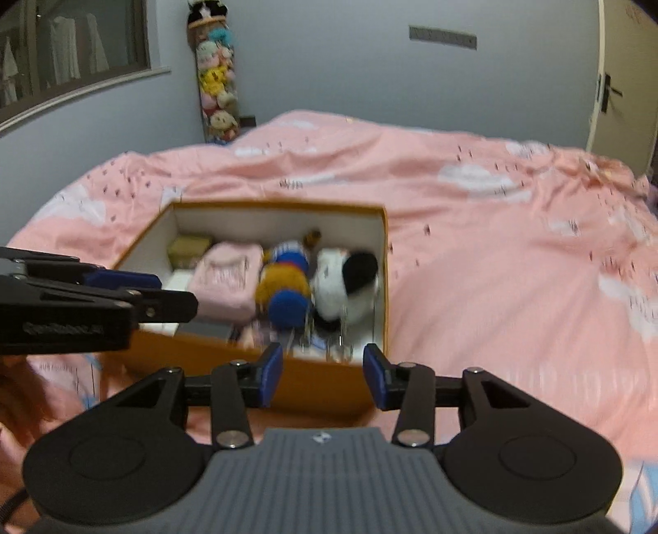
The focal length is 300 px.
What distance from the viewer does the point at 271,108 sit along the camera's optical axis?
6.338ft

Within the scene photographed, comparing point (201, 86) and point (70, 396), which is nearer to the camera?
point (70, 396)

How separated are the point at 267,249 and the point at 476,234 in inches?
13.73

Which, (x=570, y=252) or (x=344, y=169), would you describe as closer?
(x=570, y=252)

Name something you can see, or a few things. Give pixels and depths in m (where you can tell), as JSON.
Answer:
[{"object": "window", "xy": [74, 53]}, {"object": "box", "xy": [268, 205], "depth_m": 0.376}]

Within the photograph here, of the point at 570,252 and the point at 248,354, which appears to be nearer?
the point at 248,354

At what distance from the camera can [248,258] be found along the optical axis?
37.8cm

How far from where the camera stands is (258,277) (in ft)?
1.198

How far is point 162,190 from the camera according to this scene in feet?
1.791

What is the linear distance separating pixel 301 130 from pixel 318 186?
1.734ft

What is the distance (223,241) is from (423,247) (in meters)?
0.297

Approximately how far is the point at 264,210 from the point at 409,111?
1770 millimetres

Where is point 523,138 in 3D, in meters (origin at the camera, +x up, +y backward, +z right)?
(0.906, -1.569, 1.313)

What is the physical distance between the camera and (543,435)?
0.155ft

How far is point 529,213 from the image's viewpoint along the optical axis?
55.3 centimetres

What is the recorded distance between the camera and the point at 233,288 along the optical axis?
1.131 ft

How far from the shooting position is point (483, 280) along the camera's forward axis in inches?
10.96

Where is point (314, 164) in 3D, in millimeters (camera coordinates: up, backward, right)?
(242, -641, -20)
